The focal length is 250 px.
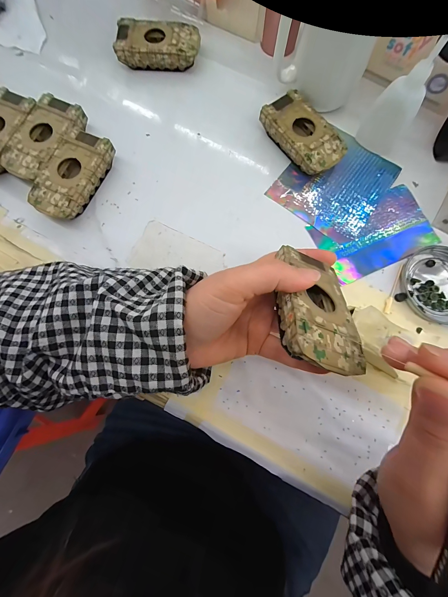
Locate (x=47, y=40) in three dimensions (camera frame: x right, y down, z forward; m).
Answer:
(-0.227, -0.331, 0.326)

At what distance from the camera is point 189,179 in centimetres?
28.9

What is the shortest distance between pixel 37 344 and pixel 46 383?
0.126ft

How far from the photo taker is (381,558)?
15.2 centimetres

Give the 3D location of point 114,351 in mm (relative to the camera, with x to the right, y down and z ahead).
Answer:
(-67, 32, 156)

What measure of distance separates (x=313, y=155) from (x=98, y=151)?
0.735ft

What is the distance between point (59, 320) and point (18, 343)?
0.042 metres

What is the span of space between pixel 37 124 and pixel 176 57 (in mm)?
176

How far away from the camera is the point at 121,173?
287 millimetres

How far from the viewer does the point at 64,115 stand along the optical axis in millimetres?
272

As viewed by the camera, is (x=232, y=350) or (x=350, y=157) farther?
(x=350, y=157)

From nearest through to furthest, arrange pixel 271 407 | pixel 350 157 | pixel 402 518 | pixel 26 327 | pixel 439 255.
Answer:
pixel 402 518 → pixel 26 327 → pixel 271 407 → pixel 439 255 → pixel 350 157

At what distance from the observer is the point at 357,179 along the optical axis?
0.941ft

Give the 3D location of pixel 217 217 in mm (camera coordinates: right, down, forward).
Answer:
(-7, -88, 277)

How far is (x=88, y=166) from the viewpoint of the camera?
260mm

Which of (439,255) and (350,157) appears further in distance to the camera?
(350,157)

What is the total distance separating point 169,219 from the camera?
275 millimetres

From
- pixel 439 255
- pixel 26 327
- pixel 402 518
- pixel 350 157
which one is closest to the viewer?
pixel 402 518

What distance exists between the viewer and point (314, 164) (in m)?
0.266

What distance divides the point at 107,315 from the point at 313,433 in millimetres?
202

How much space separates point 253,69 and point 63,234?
0.326 m

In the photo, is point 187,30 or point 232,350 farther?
point 187,30

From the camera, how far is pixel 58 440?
0.739 metres
